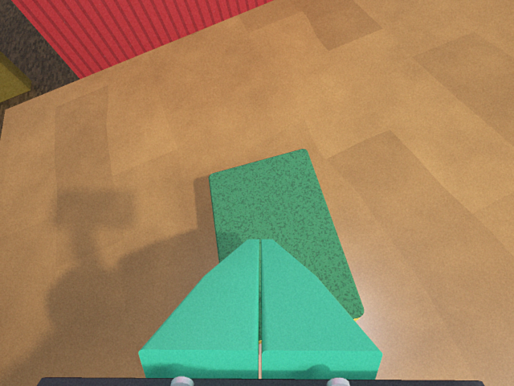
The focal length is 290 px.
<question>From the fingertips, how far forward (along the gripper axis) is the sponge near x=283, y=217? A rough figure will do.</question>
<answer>3 cm.</answer>
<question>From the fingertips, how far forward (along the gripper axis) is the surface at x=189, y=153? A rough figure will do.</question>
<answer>12 cm.</answer>
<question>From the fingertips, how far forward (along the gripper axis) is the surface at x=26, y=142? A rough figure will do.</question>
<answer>16 cm.</answer>
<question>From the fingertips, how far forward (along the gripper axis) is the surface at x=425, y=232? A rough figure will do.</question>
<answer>4 cm.</answer>
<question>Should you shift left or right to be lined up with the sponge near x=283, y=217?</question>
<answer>Right, judging by the image.</answer>
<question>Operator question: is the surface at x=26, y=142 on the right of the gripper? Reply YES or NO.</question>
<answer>NO.</answer>
